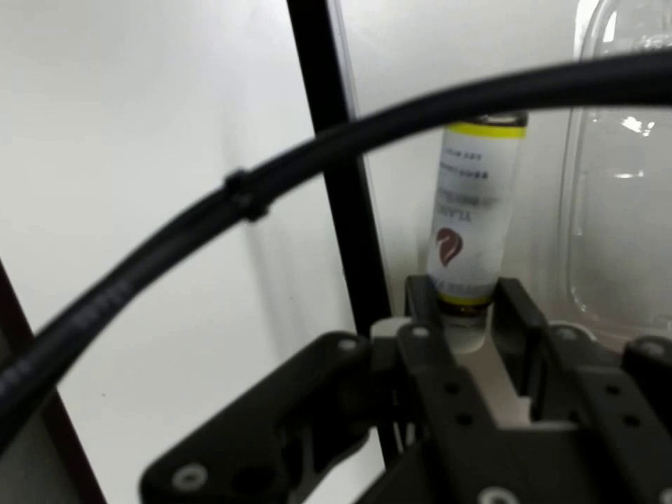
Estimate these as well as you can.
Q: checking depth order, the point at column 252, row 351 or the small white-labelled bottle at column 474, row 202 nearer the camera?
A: the small white-labelled bottle at column 474, row 202
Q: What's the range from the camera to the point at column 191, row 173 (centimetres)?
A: 22.8 cm
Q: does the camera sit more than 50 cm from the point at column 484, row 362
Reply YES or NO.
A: NO
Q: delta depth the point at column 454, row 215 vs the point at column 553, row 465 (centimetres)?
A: 6.6 cm
